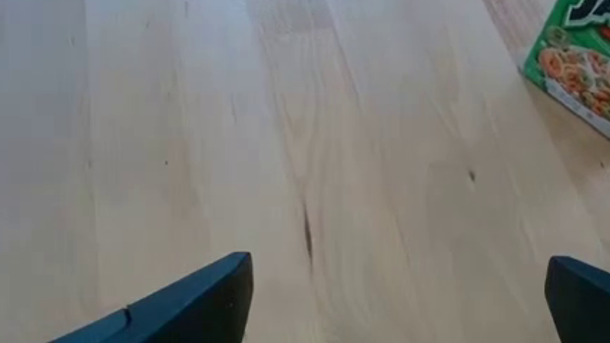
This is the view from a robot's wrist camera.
Looking through the camera, pixel (221, 235) is about 22.3 centimeters away.
In camera coordinates, pixel (128, 224) has a depth of 22.9 centimeters.
The depth of pixel (150, 232) is 22.6 centimeters.
From the viewpoint of this photo, pixel (375, 98) is 25.2 centimeters away.
Pixel (516, 110) is at a depth of 24.4 centimeters.
The camera is separated from pixel (277, 342) by 19.9 centimeters.
Between pixel (221, 235) and pixel (516, 110), the distance is 16.9 centimeters.
The camera is separated from pixel (309, 275) by 21.1 centimeters.
